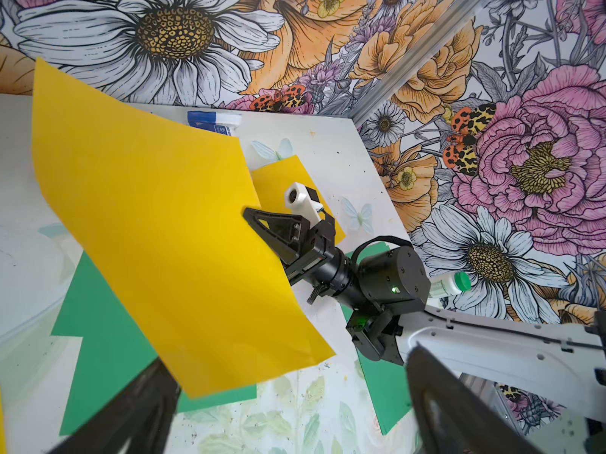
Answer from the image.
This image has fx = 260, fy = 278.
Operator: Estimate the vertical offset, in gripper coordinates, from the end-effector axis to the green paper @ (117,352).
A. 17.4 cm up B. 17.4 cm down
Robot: B.
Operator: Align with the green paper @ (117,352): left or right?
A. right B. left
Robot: B.
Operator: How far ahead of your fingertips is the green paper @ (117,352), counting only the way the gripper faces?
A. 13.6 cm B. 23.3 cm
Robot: A.
